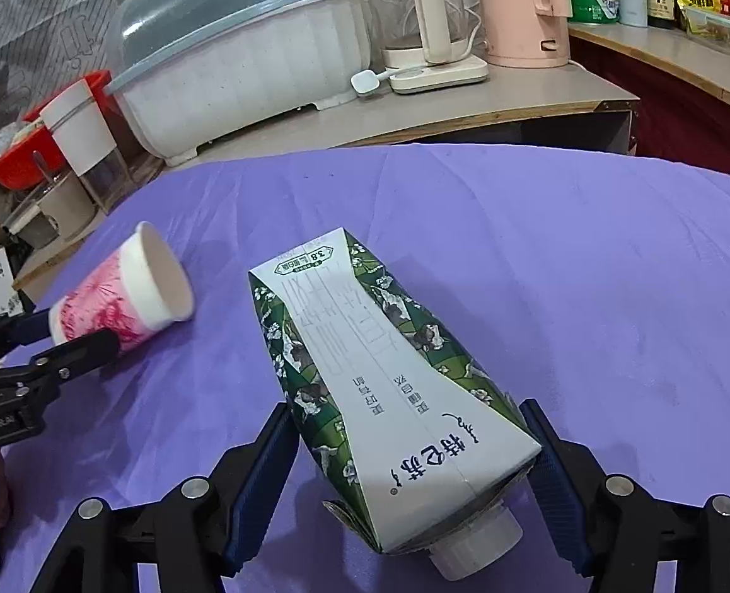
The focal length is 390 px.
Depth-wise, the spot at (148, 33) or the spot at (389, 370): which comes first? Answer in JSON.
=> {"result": "spot at (389, 370)"}
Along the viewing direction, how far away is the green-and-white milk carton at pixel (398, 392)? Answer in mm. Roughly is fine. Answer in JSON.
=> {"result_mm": 102}
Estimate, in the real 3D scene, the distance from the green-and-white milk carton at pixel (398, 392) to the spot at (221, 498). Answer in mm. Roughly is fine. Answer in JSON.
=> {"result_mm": 53}
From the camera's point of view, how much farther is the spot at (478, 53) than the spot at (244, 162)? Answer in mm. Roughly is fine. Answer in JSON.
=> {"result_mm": 187}
